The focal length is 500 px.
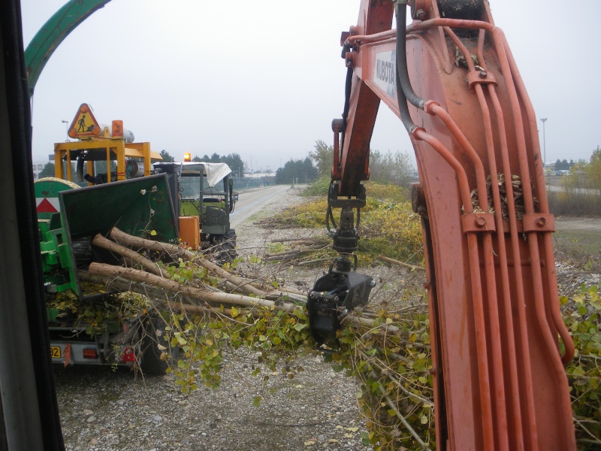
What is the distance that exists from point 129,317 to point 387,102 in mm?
3531

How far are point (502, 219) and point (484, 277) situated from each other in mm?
219

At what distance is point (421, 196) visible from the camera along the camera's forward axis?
87.2 inches

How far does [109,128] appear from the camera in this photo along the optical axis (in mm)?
6902

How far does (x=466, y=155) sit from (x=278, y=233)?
16.1 metres

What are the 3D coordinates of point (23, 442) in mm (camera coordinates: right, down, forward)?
(-667, 522, 1203)

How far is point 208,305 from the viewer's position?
4172 millimetres

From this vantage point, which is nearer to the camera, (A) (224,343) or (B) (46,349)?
(B) (46,349)

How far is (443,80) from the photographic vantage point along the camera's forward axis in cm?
202

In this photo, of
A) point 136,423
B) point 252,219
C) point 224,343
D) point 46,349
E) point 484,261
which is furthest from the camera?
point 252,219

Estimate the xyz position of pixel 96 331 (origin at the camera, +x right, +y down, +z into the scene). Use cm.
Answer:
(-202, 105, 494)

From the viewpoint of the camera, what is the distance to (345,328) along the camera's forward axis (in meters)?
3.46

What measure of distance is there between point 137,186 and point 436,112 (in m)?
4.22

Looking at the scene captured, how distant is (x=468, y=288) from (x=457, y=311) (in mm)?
95

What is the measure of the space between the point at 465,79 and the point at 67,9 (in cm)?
429

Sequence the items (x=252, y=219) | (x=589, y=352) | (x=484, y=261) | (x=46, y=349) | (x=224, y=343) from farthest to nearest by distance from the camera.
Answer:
(x=252, y=219) > (x=224, y=343) > (x=589, y=352) > (x=484, y=261) > (x=46, y=349)

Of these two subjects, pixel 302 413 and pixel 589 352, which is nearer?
pixel 589 352

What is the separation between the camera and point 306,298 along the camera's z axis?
3.91m

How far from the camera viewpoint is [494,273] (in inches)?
70.1

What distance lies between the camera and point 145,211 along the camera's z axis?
5.64 meters

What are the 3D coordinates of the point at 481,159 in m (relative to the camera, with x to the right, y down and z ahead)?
(0.69, -0.25, 1.91)

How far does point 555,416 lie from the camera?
177 cm
